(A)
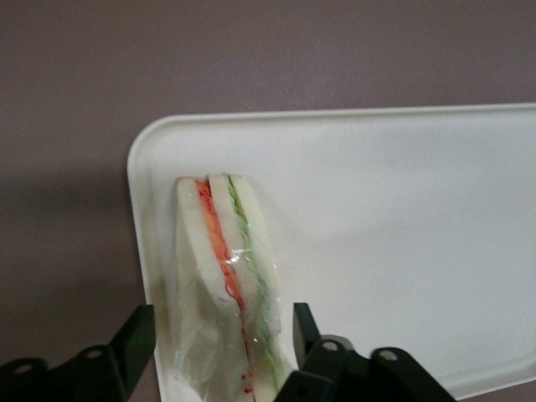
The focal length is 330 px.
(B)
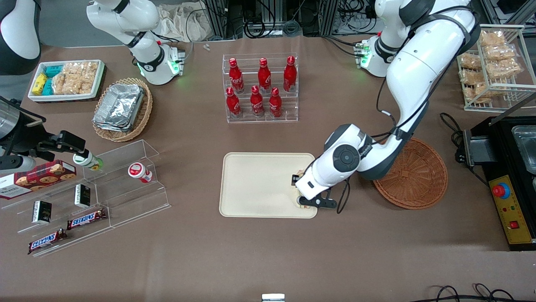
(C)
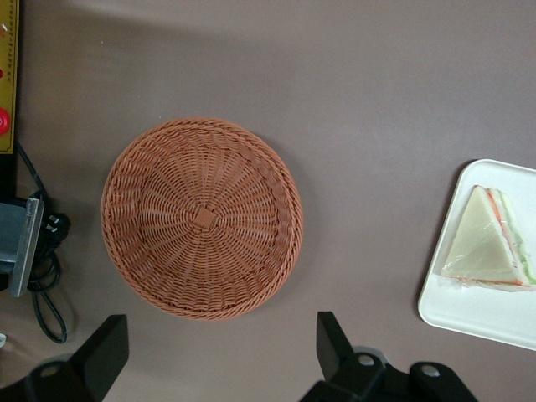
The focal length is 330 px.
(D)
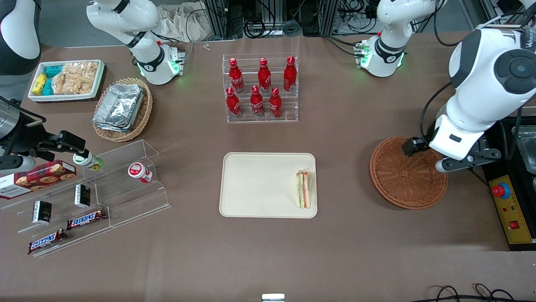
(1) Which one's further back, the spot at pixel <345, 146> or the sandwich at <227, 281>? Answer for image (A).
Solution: spot at pixel <345, 146>
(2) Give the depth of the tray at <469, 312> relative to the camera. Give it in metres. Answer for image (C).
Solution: 0.506
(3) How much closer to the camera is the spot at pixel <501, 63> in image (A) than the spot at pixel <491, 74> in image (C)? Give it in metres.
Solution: 0.189
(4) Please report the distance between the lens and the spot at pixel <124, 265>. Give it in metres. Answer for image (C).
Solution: 0.482
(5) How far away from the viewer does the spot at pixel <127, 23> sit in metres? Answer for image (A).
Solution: 0.199
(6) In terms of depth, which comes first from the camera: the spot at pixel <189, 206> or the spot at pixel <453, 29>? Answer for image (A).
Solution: spot at pixel <189, 206>
